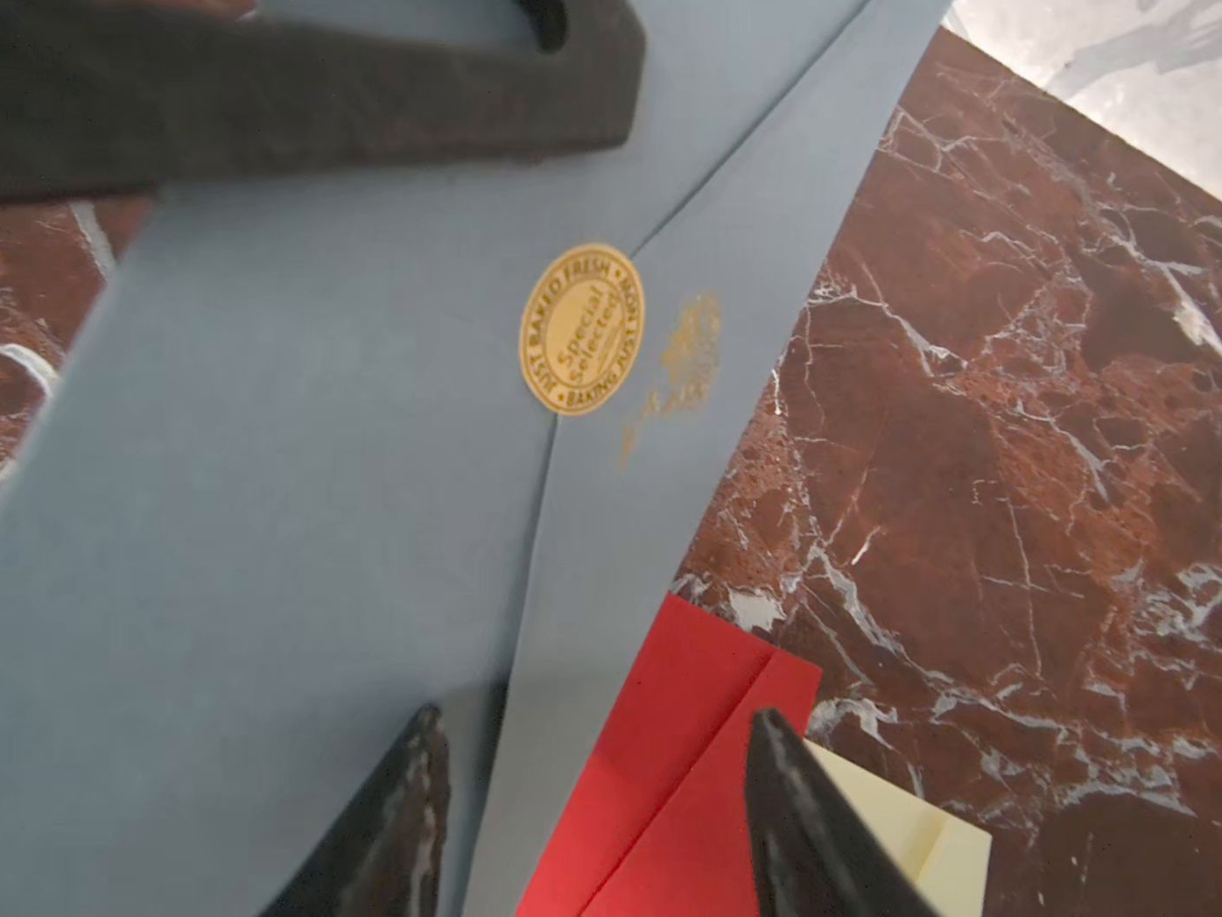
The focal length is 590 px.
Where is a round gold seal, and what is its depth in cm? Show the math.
Position in the image: (583, 332)
Edge pixels: (548, 407), (616, 249)
Size in the image = sqrt((616 - 548)^2 + (407 - 249)^2) = 172 px
True size: about 2.5 cm
Distance = focal length * true size / size in the image = 590 * 2.5 / 172 = 8.6 cm
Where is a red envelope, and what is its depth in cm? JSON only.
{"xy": [682, 732], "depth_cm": 20.1}
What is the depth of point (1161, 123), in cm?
37.7
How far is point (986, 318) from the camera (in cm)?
29.2
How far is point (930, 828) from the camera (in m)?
0.201
